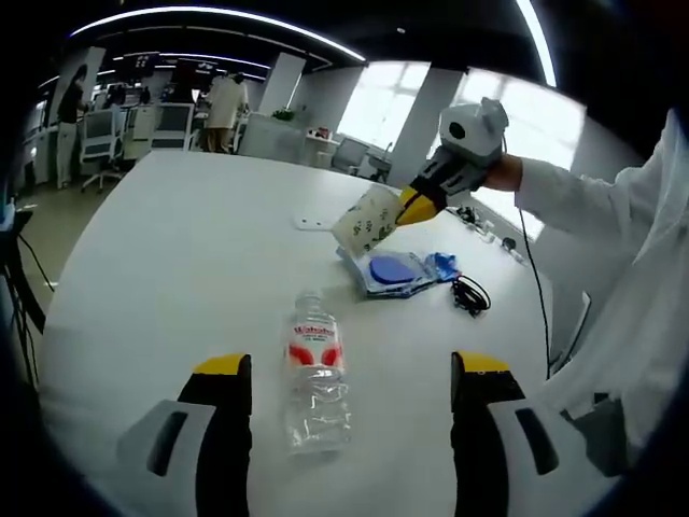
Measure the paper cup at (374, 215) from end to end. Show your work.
Real size: about 8.9 cm
Opposite edges: (343, 248), (395, 194)
Size in the image = sqrt((395 - 343)^2 + (248 - 194)^2) = 75 px
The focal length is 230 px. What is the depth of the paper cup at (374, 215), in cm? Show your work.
Distance from the camera = focal length * real size / size in the image = 230 * 8.9 / 75 = 27.3 cm
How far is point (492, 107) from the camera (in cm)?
18.0
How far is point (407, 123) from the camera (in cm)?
289.9
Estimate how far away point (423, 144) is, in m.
2.750
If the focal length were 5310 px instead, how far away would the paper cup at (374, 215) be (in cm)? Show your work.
Distance from the camera = focal length * real size / size in the image = 5310 * 8.9 / 75 = 630.1 cm
